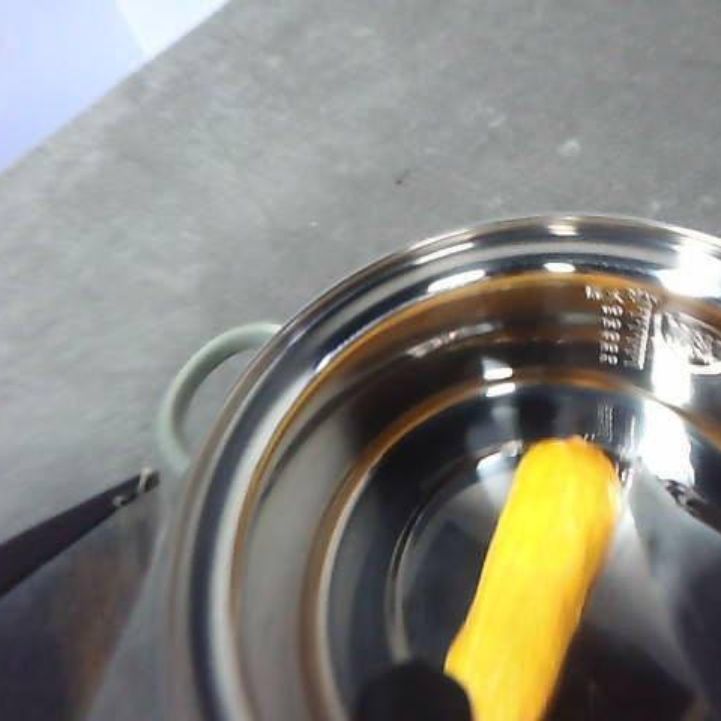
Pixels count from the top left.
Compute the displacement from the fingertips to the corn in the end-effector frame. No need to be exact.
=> 5 cm to the right, 9 cm down, 8 cm forward
